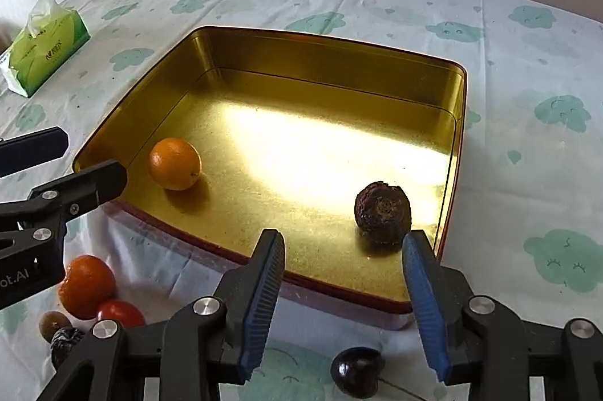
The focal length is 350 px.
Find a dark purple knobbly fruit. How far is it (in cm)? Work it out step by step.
Location: (380, 206)
Edge pixels: (382, 181), (382, 245)
Span in pixels = 245 - 181 = 64 px
True span ~ 3.8 cm
Depth = focal length * true span / span in pixels = 350 * 3.8 / 64 = 20.8 cm
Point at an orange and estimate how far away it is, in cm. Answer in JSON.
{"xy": [174, 165], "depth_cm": 21.2}
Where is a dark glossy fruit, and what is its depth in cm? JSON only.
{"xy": [355, 368], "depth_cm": 14.2}
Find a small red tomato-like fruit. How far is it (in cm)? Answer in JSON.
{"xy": [121, 311], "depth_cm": 15.1}
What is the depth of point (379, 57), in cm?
25.7
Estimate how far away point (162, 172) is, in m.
0.209
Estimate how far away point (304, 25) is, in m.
0.372
